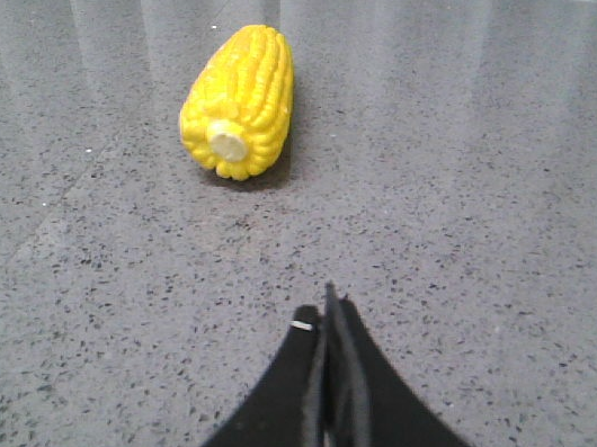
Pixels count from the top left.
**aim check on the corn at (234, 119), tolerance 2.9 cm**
No

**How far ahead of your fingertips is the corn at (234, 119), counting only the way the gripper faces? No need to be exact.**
Approximately 15 cm

